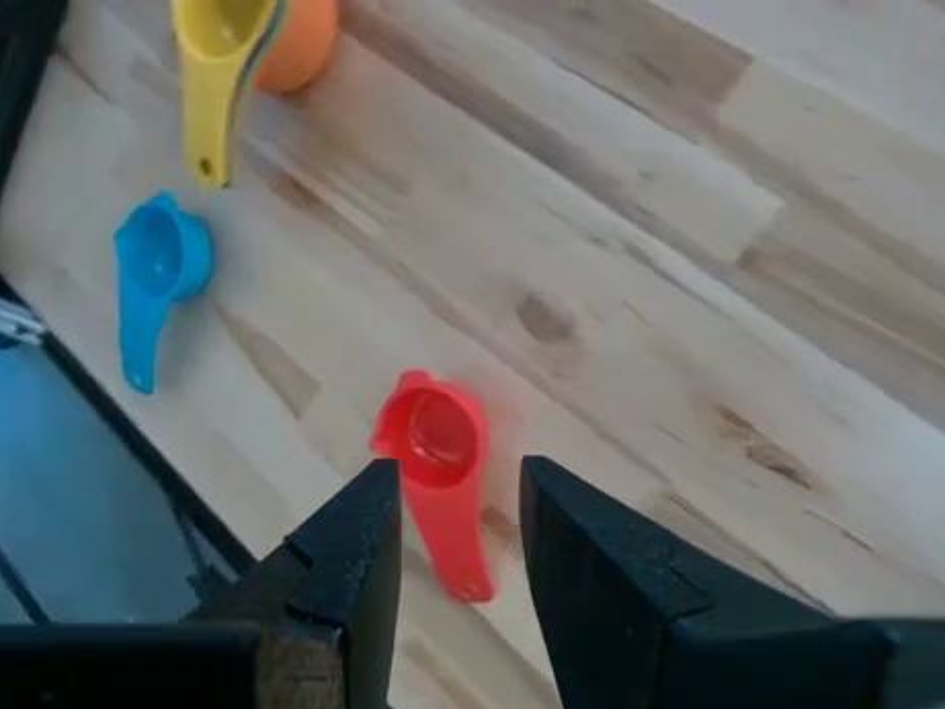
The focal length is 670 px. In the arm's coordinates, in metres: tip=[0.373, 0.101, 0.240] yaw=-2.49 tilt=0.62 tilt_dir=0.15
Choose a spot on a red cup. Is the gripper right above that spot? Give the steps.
Red cup: at (429, 443)
Where the gripper would land: (696, 376)
Gap right in the image ≈ -0.135 m
Gap up in the image ≈ -0.043 m
Image right, in the arm's axes = (cos(yaw), sin(yaw)) = (cos(-2.49), sin(-2.49)) = (-0.795, -0.606)
Image up, in the arm's axes = (-sin(yaw), cos(yaw)) = (0.606, -0.795)
Move = gap right × image right + gap up × image up = -0.135 × (-0.795, -0.606) + (-0.043) × (0.606, -0.795) = (0.081, 0.116) m
Target = tip + move = (0.373, 0.101) + (0.081, 0.116) = (0.454, 0.217) m
Distance to move = √(0.081² + 0.116²) = 0.141 m
Lined up (within 0.02 m)? 0.141 ≥ 0.02, so no
